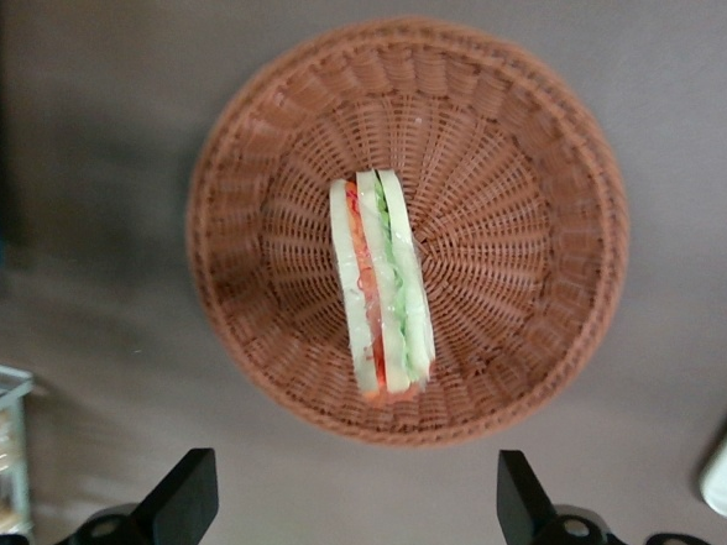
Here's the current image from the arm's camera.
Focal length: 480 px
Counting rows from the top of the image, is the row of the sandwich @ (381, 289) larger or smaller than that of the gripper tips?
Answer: The row number is smaller for the sandwich @ (381, 289).
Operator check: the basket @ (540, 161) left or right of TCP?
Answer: I'd say right.
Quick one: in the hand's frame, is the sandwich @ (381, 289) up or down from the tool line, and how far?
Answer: Shift 3.9 cm up.
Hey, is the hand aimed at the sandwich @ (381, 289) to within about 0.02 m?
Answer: No
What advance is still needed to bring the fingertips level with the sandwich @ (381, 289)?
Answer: 12.9 cm from the fingertips.
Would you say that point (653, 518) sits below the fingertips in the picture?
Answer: Yes.
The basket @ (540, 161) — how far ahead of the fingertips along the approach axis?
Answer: Around 18.0 cm to go.
